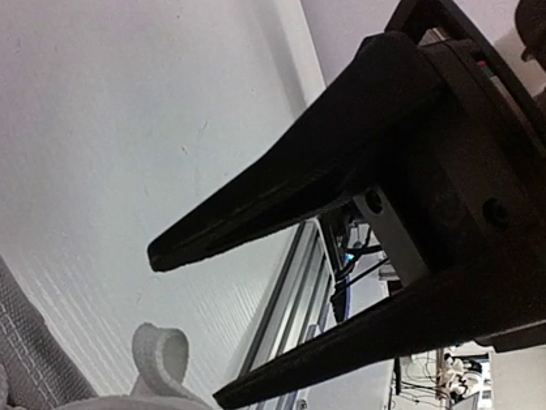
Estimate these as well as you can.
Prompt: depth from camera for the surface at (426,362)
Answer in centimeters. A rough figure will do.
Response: 291 centimeters

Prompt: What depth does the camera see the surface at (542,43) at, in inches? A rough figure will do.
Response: 3 inches

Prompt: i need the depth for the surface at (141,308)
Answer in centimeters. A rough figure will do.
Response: 20 centimeters

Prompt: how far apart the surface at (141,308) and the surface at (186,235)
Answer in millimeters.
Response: 124 millimeters

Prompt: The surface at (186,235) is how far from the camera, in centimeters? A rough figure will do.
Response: 10 centimeters

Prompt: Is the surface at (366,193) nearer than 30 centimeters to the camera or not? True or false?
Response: True

